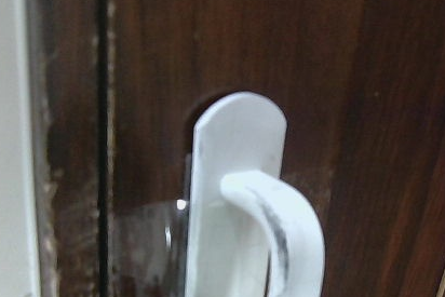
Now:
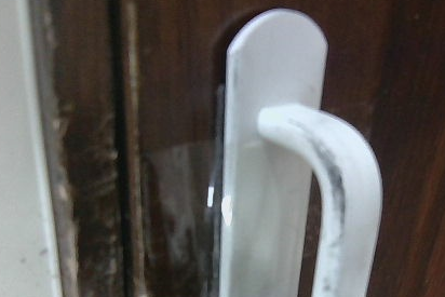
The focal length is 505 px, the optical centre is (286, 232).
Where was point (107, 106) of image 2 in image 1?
[91, 173]
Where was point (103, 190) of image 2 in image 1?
[84, 243]
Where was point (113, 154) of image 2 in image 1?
[96, 213]
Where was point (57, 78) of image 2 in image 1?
[49, 150]
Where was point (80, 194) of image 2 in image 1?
[63, 247]
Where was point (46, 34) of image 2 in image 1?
[42, 114]
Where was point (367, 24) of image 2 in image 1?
[329, 101]
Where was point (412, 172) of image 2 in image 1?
[374, 228]
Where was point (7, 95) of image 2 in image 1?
[5, 162]
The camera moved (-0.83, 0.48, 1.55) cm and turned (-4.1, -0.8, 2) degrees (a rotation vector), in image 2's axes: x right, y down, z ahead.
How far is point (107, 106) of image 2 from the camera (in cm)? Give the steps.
Match in image 1: (91, 173)
Lens distortion: small
Without the rotation = (91, 173) rotated by (4.1, 0.8, -2) degrees = (94, 143)
Shift in y = 143 − 106 = 37 px
Pixels from centre = 143 − 232 = -89 px
Depth = (focal length × move down − pixels from centre × move ahead) ÷ shift = (505 × 0.48 − (-89) × 1.55) ÷ 37 = (242.4 − (-137.95)) ÷ 37 = 380.35 ÷ 37 = 10.3 cm
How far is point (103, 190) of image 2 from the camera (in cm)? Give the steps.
Match in image 1: (84, 243)
Lens distortion: small
Without the rotation = (84, 243) rotated by (4.1, 0.8, -2) degrees = (92, 214)
Shift in y = 214 − 190 = 24 px
Pixels from centre = 214 − 232 = -18 px
Depth = (focal length × move down − pixels from centre × move ahead) ÷ shift = (505 × 0.48 − (-18) × 1.55) ÷ 24 = (242.4 − (-27.9)) ÷ 24 = 270.3 ÷ 24 = 11.3 cm
